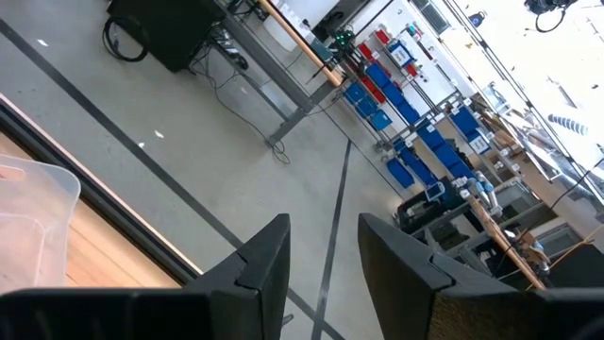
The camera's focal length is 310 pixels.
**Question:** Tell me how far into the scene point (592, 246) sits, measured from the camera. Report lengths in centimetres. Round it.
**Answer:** 370 cm

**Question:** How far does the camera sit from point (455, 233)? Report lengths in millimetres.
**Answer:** 3526 mm

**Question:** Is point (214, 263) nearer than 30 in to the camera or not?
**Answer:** no

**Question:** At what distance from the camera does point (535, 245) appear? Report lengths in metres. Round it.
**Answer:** 3.32 m

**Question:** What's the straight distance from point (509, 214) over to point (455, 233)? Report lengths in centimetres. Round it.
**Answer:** 82 cm

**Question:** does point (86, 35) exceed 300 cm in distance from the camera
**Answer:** no

